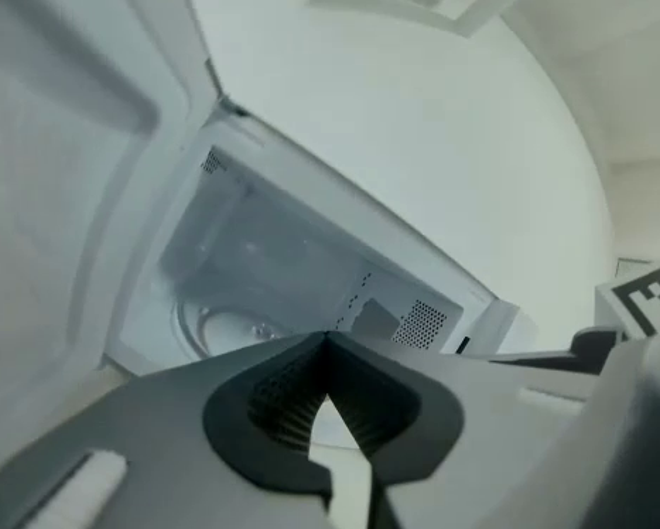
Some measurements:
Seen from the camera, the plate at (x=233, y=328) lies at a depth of 11.0 in.
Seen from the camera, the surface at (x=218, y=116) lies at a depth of 4.5 in.
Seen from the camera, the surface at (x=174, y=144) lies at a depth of 3.6 in.
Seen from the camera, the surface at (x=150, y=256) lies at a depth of 5.1 in.
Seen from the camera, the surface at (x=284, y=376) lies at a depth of 3.4 in.
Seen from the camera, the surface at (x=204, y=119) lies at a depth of 4.0 in.
